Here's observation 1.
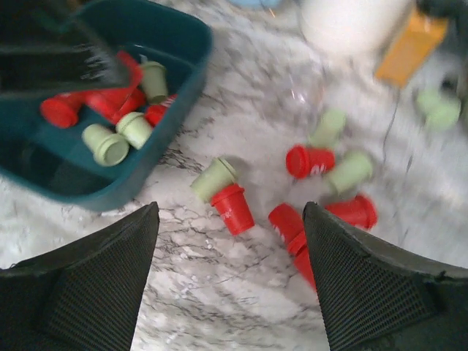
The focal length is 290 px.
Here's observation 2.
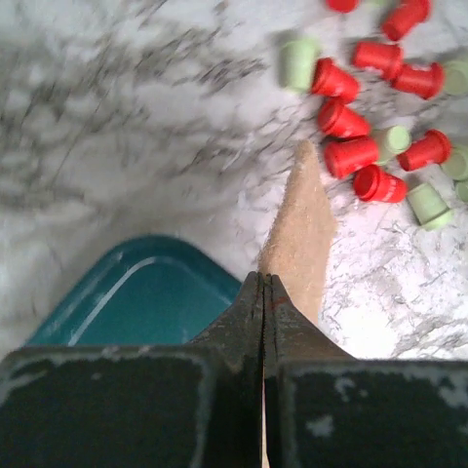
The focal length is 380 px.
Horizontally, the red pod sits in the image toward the right.
